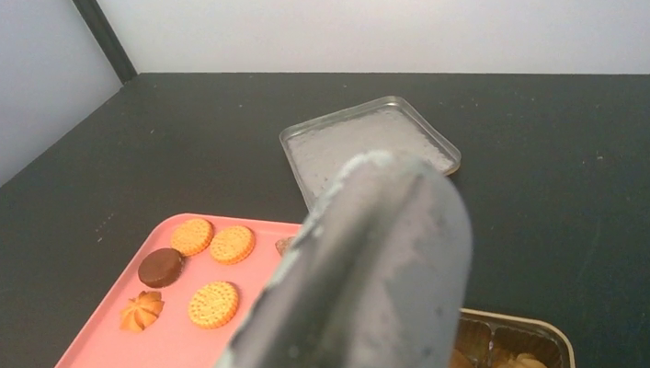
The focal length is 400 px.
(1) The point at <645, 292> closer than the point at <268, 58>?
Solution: Yes
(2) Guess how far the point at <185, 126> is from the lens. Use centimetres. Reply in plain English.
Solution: The point at <185, 126> has a depth from the camera of 65.0 centimetres.
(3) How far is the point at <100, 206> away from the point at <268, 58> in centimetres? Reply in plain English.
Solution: The distance of the point at <100, 206> from the point at <268, 58> is about 38.5 centimetres.
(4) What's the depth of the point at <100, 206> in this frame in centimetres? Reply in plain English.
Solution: The point at <100, 206> is at a depth of 53.8 centimetres.
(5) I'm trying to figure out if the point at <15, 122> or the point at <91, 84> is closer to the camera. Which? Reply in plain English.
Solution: Depth-wise, of the point at <15, 122> and the point at <91, 84>, the nearer is the point at <15, 122>.
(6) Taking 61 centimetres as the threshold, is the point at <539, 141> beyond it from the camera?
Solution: No
